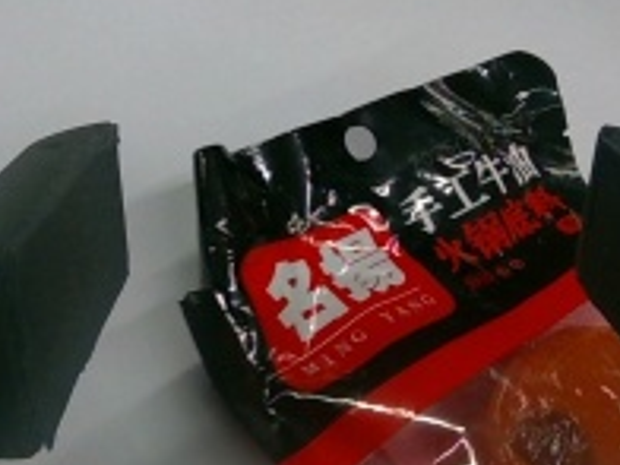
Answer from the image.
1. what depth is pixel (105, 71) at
17.3cm
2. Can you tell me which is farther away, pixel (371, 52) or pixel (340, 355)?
Pixel (371, 52)
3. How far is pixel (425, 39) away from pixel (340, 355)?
12.0cm
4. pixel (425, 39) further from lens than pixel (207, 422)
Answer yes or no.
Yes
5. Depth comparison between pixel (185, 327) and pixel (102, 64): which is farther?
Pixel (102, 64)
